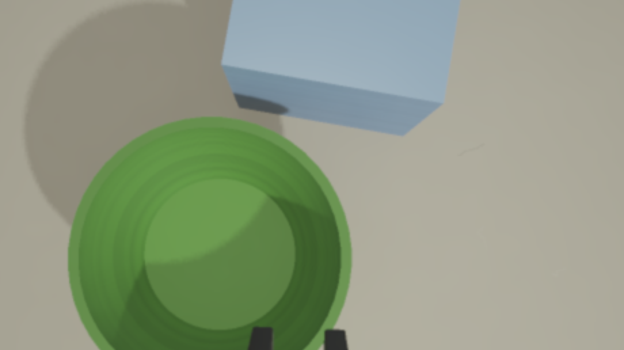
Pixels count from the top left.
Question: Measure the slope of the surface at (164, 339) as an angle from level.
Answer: About 62°.

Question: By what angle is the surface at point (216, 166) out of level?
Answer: About 61°.

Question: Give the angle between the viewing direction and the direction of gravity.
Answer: About 5°.

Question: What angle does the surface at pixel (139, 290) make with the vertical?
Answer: About 30°.

